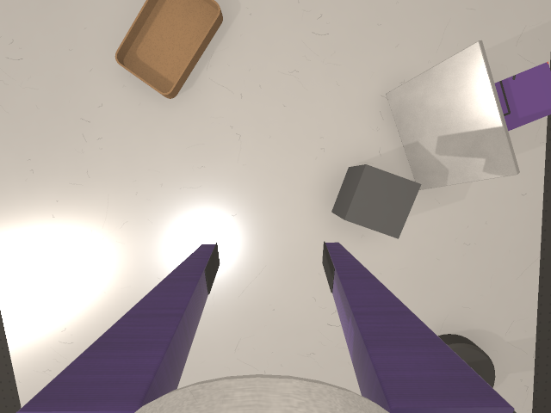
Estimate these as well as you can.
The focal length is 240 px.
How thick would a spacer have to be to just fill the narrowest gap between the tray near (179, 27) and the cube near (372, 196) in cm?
20.3

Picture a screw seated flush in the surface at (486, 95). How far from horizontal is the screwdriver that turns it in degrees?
32

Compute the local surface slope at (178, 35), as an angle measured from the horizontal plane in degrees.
0

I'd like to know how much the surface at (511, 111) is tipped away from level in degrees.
0

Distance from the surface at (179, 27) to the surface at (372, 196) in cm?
26.8

